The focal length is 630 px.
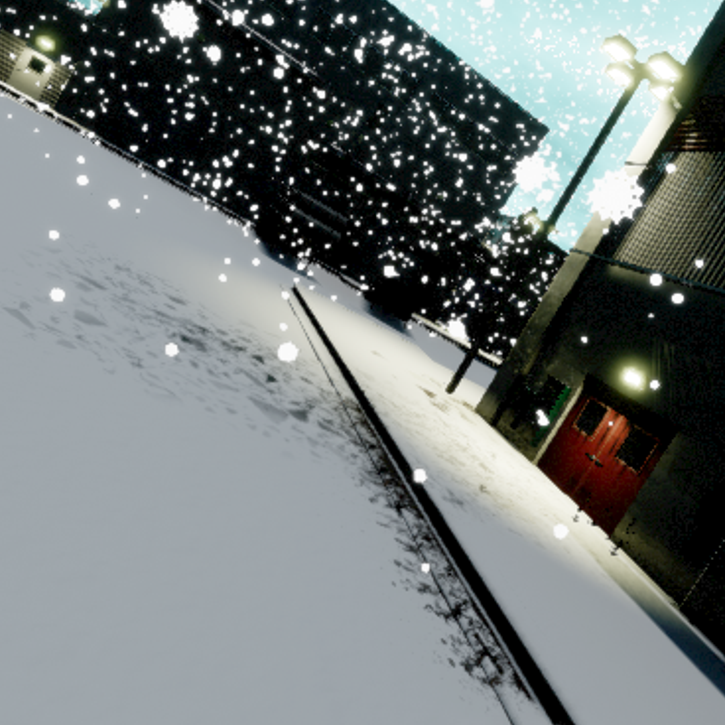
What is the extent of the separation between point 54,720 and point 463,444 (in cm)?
952

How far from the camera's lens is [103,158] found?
28.2m

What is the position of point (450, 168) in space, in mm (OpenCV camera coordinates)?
(5782, -12502, 39771)

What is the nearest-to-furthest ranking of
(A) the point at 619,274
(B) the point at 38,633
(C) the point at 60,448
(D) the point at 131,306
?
(B) the point at 38,633
(C) the point at 60,448
(D) the point at 131,306
(A) the point at 619,274

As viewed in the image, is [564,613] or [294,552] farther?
[564,613]

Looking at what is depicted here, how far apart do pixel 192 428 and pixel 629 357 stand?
930cm

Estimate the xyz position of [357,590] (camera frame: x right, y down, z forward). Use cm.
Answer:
(-1, 195, 550)

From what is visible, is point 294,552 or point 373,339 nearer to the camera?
point 294,552

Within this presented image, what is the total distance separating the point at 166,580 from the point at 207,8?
3579 centimetres

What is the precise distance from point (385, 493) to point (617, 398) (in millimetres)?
6727

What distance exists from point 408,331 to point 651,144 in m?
16.8

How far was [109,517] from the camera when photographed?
470 centimetres

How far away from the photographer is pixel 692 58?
14656mm

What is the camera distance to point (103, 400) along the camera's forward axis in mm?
6389

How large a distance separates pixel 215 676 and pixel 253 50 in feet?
120

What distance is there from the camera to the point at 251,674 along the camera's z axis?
3.94 metres

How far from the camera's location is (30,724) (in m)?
3.01

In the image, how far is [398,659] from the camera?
487 cm

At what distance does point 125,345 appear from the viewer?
8.14m

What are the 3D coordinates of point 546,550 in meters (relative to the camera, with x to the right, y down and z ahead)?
(2.54, 2.56, 8.46)

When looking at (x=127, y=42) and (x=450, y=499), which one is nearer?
(x=450, y=499)

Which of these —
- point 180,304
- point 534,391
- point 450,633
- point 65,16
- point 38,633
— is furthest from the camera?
point 65,16

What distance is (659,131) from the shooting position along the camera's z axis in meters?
14.6
